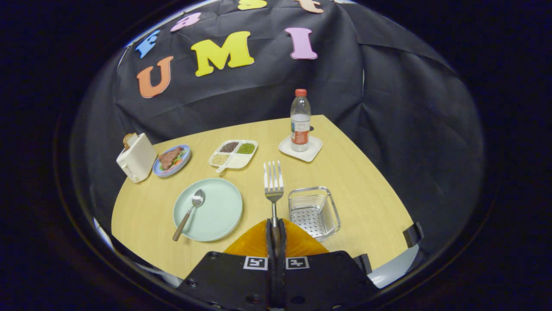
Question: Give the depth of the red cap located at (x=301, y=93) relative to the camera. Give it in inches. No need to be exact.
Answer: In this image, the depth of the red cap located at (x=301, y=93) is roughly 13 inches.

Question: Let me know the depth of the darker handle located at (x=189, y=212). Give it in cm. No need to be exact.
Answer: The camera is separated from the darker handle located at (x=189, y=212) by 27 centimetres.

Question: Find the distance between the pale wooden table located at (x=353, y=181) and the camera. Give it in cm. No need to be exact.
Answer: The pale wooden table located at (x=353, y=181) lies at roughly 34 centimetres from the camera.

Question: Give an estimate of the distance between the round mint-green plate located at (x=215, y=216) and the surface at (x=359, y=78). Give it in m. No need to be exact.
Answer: The straight-line distance between the round mint-green plate located at (x=215, y=216) and the surface at (x=359, y=78) is 1.09 metres.

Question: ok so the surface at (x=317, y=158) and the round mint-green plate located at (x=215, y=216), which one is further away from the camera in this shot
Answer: Out of the surface at (x=317, y=158) and the round mint-green plate located at (x=215, y=216), the one further from the camera is the surface at (x=317, y=158).

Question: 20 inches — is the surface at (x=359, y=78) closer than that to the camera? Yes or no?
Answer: no

